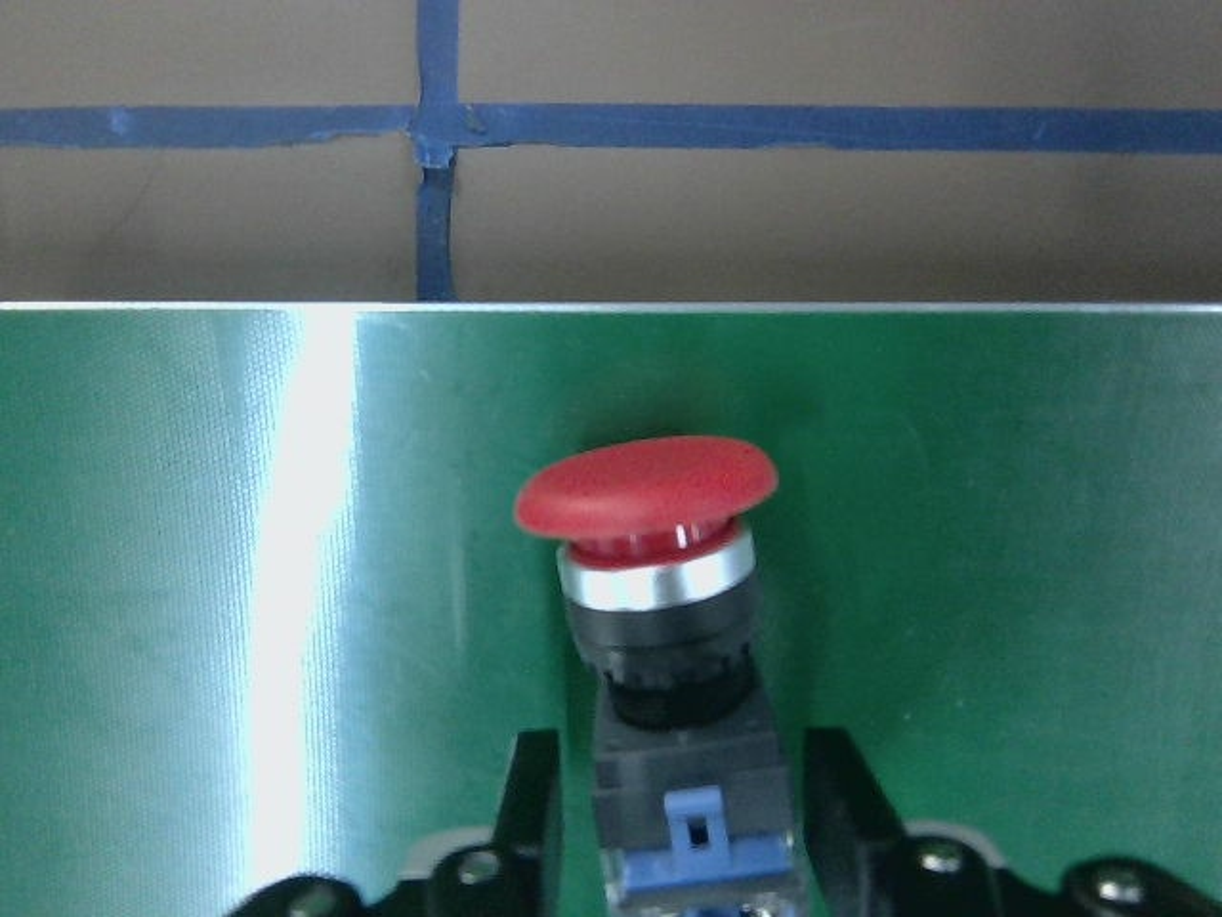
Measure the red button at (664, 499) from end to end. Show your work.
True size ≈ 4.1 cm
Edge pixels: (516, 514), (774, 488)
Size in pixels = √((774 − 516)² + (514 − 488)²) = 259 px
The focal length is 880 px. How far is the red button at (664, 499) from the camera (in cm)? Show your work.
Depth = focal length × true size / size in pixels = 880 × 4.1 / 259 = 13.9 cm
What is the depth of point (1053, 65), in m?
0.206
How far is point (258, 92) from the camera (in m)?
0.213
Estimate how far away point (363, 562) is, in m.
0.158
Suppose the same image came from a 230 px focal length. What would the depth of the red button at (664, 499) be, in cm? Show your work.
Depth = focal length × true size / size in pixels = 230 × 4.1 / 259 = 3.6 cm
